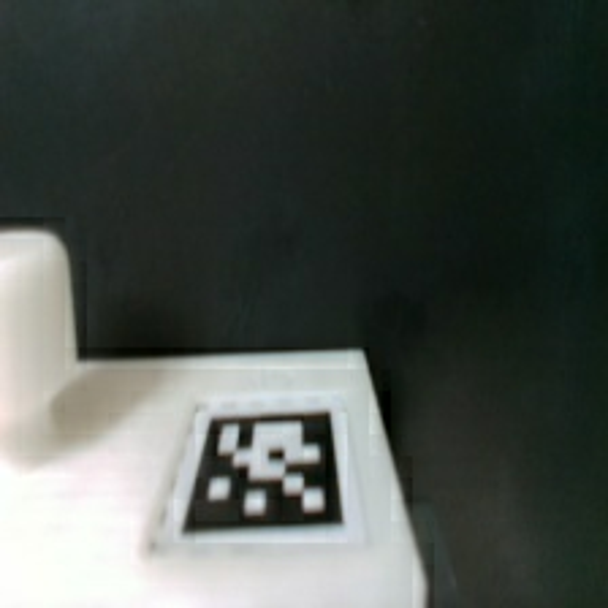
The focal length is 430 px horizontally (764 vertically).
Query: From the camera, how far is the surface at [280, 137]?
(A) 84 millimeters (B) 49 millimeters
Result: A
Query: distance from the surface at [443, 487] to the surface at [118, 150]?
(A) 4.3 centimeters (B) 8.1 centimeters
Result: B
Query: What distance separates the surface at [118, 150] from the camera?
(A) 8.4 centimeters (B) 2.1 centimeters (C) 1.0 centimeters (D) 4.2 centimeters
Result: A
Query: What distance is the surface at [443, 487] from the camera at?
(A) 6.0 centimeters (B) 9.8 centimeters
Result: B
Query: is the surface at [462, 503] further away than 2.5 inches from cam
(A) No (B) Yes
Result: B
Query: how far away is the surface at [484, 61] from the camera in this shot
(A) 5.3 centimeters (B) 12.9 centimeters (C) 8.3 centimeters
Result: C
